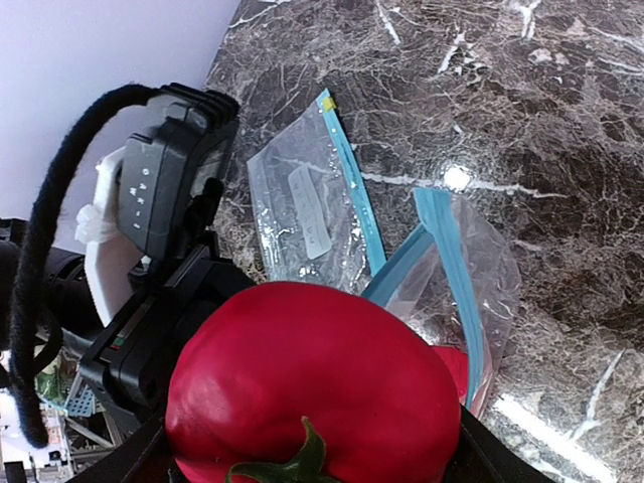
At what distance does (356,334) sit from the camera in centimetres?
7.3

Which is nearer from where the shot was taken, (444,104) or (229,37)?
(444,104)

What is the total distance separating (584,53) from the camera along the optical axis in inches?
5.96

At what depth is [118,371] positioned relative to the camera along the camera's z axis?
100 millimetres

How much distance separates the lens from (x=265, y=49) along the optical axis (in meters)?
0.396

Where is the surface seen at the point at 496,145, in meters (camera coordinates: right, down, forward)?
(0.120, -0.063, 0.198)

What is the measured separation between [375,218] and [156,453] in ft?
0.727

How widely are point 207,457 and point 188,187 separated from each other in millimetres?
70

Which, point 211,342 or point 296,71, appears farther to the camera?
point 296,71

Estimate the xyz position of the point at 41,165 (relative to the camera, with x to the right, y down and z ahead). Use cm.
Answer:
(-44.4, -12.6, 43.5)

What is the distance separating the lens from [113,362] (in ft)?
0.332

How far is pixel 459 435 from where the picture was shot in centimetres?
7.8

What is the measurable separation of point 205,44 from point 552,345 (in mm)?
631

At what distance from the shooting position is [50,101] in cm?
40.1

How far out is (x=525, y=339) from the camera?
17.5cm

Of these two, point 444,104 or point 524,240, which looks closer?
point 524,240

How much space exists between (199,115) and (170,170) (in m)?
0.017
